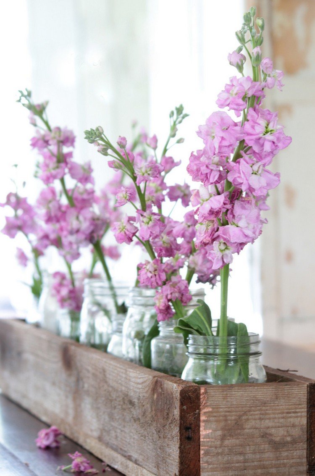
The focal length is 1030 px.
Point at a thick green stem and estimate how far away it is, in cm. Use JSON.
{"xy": [224, 300], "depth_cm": 105.5}
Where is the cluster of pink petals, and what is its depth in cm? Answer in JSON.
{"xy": [236, 172], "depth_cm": 100.0}
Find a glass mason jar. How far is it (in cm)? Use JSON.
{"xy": [172, 342], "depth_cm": 114.5}
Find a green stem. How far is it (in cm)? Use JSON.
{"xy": [107, 273], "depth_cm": 142.9}
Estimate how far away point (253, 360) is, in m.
1.064
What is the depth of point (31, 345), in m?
1.574
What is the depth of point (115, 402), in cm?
118.5
